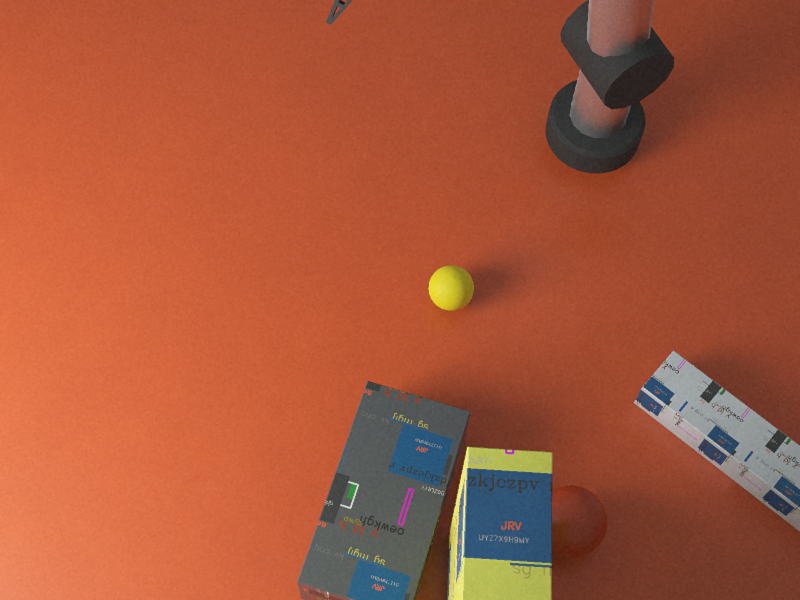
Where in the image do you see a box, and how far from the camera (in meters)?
(385, 498), 0.942 meters

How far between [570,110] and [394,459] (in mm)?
384

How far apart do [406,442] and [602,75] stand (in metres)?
0.347

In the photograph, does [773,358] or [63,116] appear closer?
[773,358]

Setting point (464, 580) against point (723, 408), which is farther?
point (723, 408)

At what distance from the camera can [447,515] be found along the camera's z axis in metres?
0.999

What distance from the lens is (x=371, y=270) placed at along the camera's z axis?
1.096m

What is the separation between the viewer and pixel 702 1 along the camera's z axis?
1235mm

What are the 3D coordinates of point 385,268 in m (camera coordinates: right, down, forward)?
(-0.013, -0.028, 1.097)

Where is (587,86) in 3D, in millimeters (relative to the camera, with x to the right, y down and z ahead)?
(165, -187, 1066)

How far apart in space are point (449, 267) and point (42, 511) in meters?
0.397

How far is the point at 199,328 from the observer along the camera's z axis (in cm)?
106.8

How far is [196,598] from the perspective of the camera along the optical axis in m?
0.966

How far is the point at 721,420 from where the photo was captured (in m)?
1.000

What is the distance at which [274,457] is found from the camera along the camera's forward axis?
1.018m

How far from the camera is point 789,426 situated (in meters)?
1.038

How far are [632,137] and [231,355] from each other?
1.368ft

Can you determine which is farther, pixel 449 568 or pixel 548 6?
pixel 548 6
